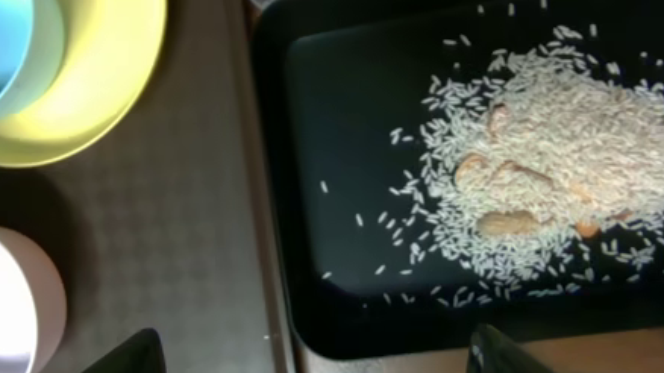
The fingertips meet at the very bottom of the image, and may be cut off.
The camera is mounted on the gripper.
Q: How far is the black tray at (349, 50) in front of your fingers, counting only the gripper's forward direction (millimeters)? Just the number.
A: 218
Q: From the wrist cam's point of view, where is the black tray at (349, 50) relative to the gripper's aim, horizontally and vertically (millimeters)? Just the number. Use signs: + is left and down.
A: -23, -27
